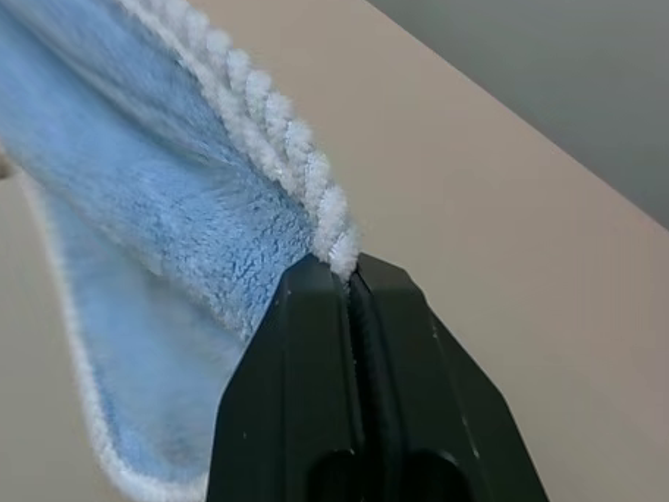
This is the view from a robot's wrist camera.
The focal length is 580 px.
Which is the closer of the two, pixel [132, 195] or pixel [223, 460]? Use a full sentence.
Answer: Of pixel [132, 195] and pixel [223, 460], the lower depth value goes to pixel [223, 460].
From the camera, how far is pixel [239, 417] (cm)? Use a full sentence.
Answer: The estimated depth of pixel [239, 417] from the camera is 6.5 centimeters.
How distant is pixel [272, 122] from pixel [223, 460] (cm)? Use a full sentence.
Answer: The straight-line distance between pixel [223, 460] and pixel [272, 122] is 5.6 centimeters.
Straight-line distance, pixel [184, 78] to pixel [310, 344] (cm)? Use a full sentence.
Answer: The vector from pixel [184, 78] to pixel [310, 344] has a length of 6.0 centimeters.
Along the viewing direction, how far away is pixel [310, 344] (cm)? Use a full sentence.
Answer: The distance from the camera to pixel [310, 344] is 6.9 centimeters.
